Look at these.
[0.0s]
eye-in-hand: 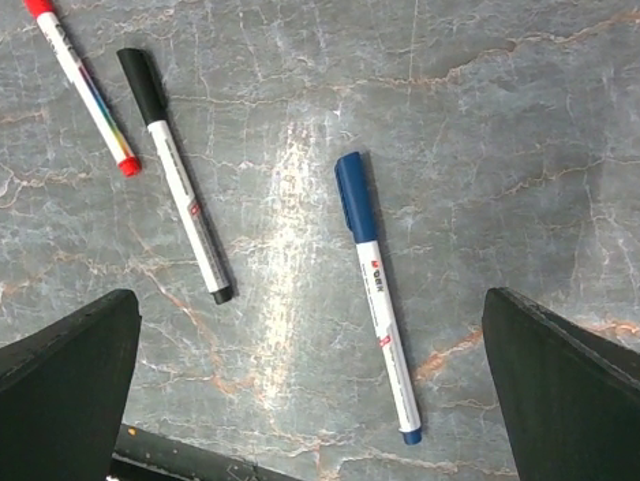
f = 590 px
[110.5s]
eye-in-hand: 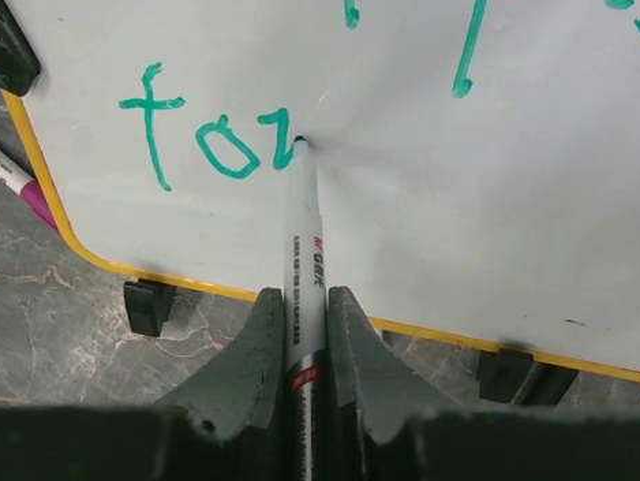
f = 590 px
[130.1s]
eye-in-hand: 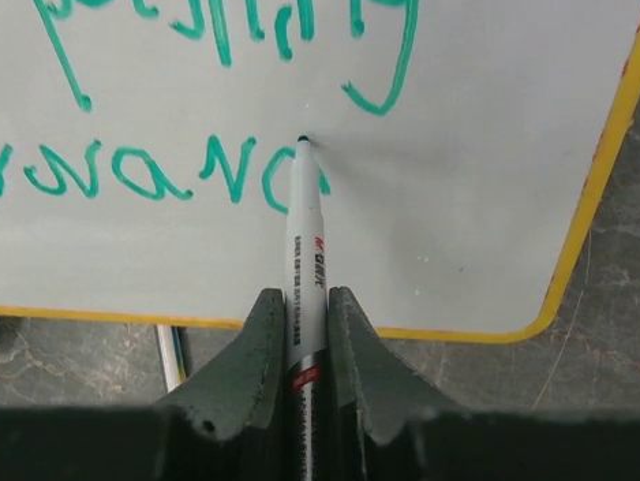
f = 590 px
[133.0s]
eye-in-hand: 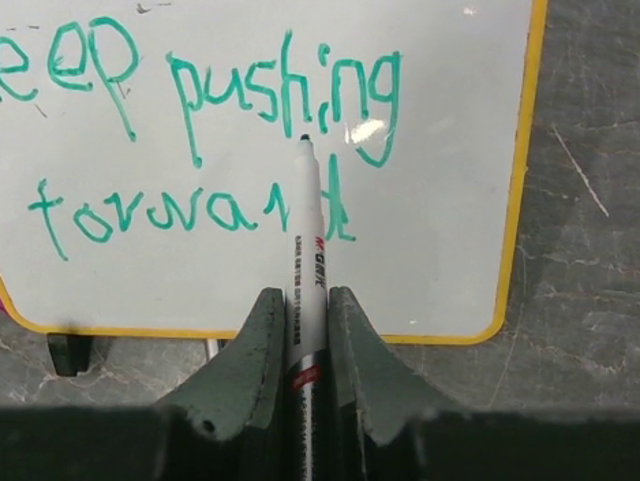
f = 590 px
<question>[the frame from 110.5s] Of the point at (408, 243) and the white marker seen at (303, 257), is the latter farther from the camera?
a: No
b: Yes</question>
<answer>a</answer>
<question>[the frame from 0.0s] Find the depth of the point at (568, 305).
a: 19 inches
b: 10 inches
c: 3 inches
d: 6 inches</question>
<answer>b</answer>
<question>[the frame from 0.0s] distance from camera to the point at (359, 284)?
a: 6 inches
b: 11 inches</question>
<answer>b</answer>
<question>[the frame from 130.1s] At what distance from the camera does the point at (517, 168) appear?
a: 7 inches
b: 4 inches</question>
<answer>a</answer>
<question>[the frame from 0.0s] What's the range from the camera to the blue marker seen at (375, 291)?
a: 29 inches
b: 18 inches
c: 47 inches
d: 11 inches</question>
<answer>d</answer>
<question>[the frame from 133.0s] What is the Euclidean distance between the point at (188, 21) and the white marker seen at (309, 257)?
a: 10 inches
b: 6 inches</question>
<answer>b</answer>
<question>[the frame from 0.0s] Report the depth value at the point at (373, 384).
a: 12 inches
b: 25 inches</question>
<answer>a</answer>
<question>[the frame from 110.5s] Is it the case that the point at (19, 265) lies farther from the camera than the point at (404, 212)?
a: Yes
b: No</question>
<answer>a</answer>
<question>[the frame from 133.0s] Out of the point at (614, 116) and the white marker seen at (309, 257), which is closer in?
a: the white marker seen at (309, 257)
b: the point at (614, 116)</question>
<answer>a</answer>
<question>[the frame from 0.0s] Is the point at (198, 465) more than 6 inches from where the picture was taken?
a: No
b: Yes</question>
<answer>b</answer>
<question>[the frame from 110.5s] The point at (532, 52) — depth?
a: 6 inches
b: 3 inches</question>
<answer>a</answer>
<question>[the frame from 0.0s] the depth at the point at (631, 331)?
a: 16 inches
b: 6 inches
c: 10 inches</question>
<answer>c</answer>
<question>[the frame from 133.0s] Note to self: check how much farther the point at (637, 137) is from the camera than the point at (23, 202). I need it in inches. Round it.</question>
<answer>2 inches.</answer>
